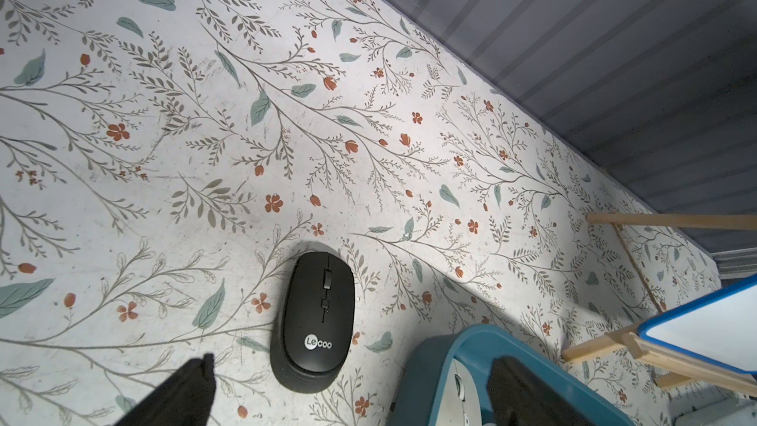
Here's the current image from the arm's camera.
(1) Is the target, the black mouse, left or right of where the fingers are?
Solution: left
(2) How far forward must the end effector still travel before its fingertips draw even with the black mouse? Answer in inches.
Solution: roughly 3.7 inches
